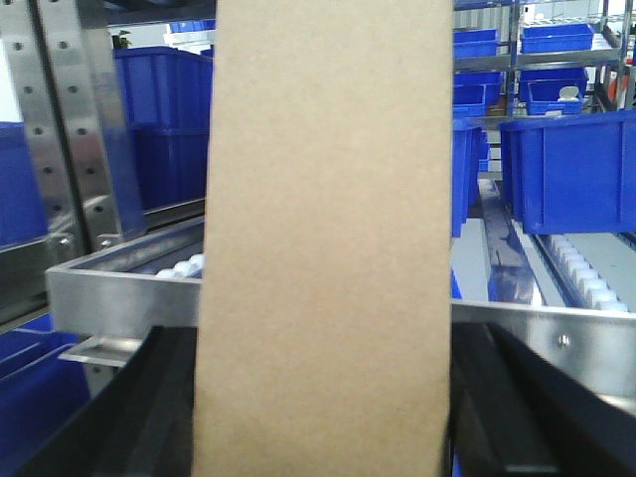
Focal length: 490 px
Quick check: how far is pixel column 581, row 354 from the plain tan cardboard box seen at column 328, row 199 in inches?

15.8

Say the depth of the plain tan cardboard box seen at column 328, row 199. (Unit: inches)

3.7

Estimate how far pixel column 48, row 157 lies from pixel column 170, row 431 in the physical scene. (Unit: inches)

25.1

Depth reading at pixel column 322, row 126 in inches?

3.7

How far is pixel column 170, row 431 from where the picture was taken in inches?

3.1

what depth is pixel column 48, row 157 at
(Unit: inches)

24.5

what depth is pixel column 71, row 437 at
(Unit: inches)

2.9

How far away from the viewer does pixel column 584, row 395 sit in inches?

3.2

